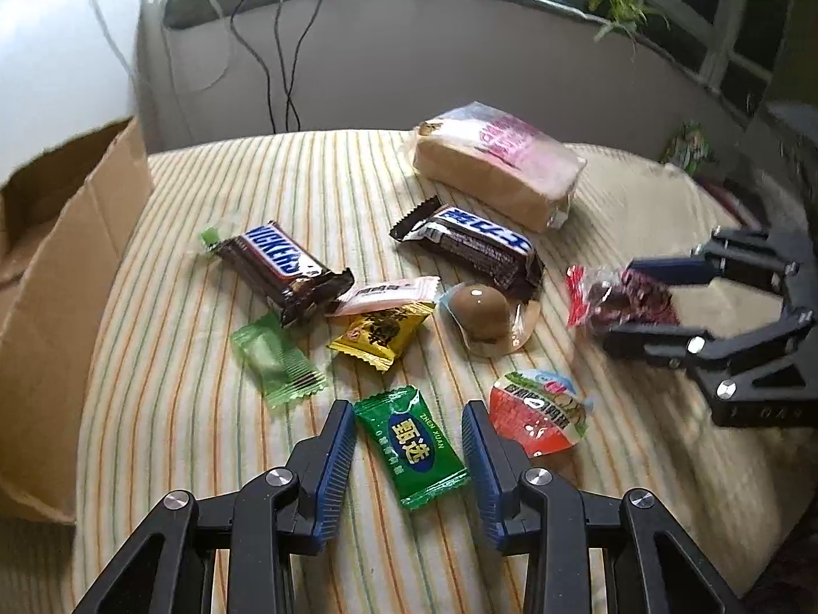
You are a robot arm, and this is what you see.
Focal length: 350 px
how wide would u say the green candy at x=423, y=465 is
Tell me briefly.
For the green candy at x=423, y=465, the width is 2.1 centimeters.
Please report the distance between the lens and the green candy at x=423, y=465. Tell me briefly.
The z-distance from the camera to the green candy at x=423, y=465 is 10.9 centimeters.
